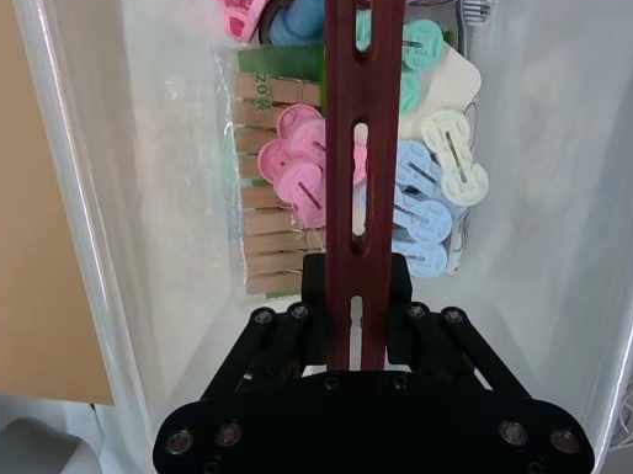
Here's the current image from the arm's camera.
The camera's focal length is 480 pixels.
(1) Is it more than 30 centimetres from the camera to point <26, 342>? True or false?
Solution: true
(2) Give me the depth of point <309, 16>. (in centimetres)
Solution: 24.6 centimetres
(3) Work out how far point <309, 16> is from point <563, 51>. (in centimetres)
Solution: 14.4 centimetres
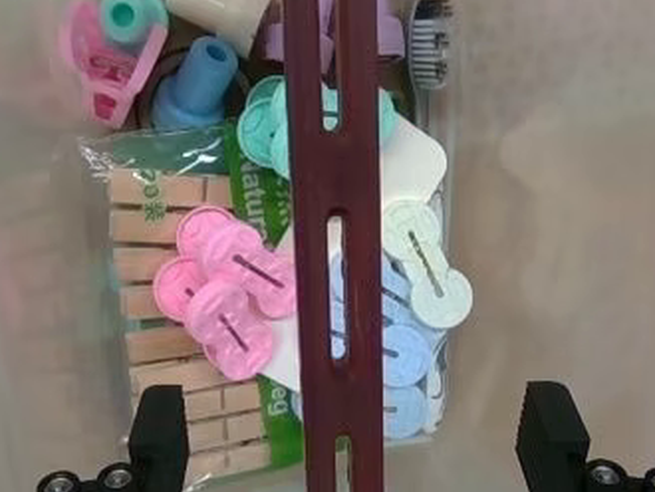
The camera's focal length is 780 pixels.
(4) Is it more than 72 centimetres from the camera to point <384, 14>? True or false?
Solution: false
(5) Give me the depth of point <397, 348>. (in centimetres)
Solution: 30.2 centimetres
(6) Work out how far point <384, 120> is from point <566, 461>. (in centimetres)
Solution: 17.4 centimetres
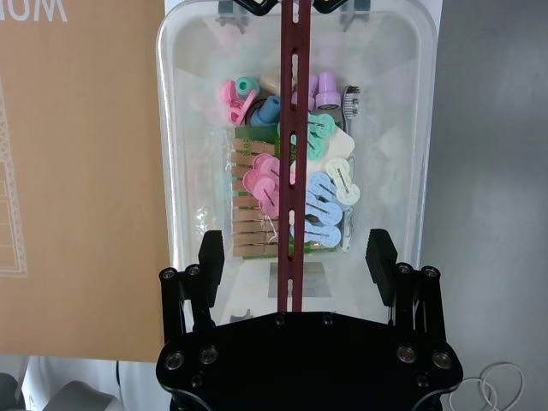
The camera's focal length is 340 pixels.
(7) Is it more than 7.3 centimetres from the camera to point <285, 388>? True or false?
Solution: true
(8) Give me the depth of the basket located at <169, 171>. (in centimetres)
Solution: 25.2 centimetres
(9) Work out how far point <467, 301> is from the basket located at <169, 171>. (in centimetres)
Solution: 105.7 centimetres
